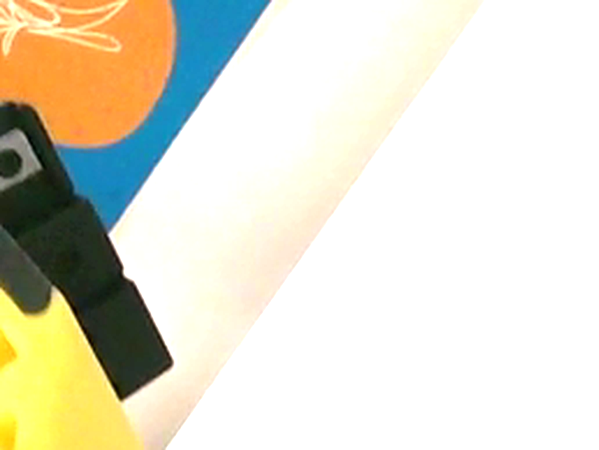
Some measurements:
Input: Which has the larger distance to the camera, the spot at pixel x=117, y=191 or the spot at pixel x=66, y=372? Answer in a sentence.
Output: Of the spot at pixel x=117, y=191 and the spot at pixel x=66, y=372, the more distant from the viewpoint is the spot at pixel x=117, y=191.
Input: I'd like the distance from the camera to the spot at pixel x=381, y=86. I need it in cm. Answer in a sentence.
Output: The image puts the spot at pixel x=381, y=86 at a depth of 81.7 cm.
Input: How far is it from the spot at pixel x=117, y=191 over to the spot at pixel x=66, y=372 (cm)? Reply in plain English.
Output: Straight-line distance, the spot at pixel x=117, y=191 to the spot at pixel x=66, y=372: 64.0 cm.
